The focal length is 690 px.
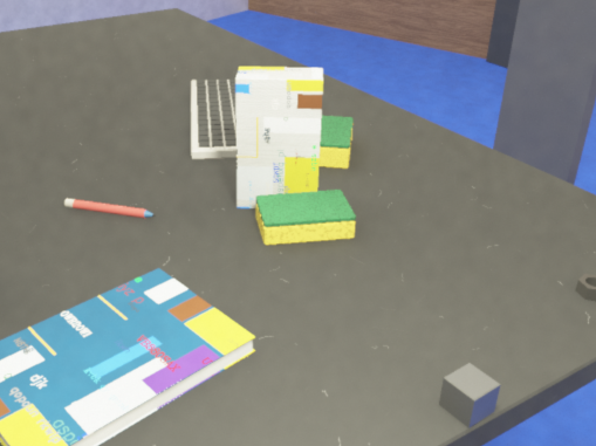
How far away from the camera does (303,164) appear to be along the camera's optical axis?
0.801 metres

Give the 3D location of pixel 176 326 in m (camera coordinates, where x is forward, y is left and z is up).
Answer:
(0.610, 0.108, -0.091)

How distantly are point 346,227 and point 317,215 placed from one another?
1.34 inches

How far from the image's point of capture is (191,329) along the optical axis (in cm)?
60.7

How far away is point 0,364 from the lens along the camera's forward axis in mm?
557

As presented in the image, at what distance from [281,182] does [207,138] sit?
0.664 feet

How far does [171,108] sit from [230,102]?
0.327ft

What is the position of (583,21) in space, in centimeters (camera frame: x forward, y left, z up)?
(186.9, -74.9, 53.0)

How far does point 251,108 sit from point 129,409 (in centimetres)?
37.2

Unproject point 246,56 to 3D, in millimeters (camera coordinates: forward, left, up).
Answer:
(1369, 103, 331)

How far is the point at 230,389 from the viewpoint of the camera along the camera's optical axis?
0.568 m

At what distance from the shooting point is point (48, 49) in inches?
54.57

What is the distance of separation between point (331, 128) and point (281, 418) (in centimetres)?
51.3

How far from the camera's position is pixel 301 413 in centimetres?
54.9

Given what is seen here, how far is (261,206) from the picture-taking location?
0.778 metres

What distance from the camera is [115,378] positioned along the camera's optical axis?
1.803 ft

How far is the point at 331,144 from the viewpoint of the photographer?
919mm
